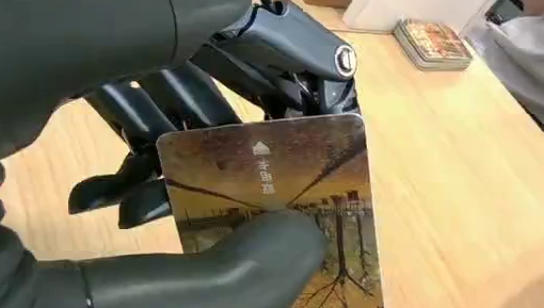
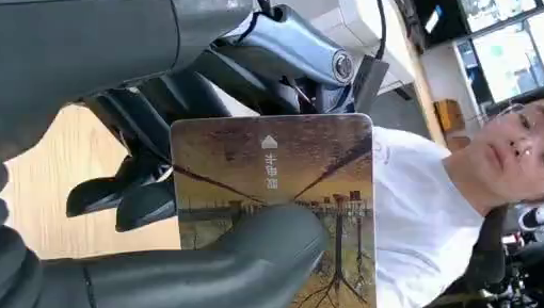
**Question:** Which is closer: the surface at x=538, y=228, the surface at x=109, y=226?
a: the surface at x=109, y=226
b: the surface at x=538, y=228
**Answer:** a

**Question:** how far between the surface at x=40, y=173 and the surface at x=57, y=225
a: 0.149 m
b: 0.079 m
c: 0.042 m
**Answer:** c

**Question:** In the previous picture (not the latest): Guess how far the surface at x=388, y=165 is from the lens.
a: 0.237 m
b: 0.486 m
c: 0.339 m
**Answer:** c

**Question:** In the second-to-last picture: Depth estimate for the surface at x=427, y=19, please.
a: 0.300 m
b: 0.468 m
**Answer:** b

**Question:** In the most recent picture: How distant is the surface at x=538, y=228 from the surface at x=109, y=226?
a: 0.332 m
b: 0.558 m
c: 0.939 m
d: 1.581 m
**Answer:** d

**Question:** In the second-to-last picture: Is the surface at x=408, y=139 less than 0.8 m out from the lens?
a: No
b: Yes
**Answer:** b

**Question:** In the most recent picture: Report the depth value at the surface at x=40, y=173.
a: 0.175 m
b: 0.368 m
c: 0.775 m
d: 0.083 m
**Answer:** b

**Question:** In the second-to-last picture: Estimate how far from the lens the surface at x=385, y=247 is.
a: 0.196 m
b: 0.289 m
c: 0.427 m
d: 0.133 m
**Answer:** b

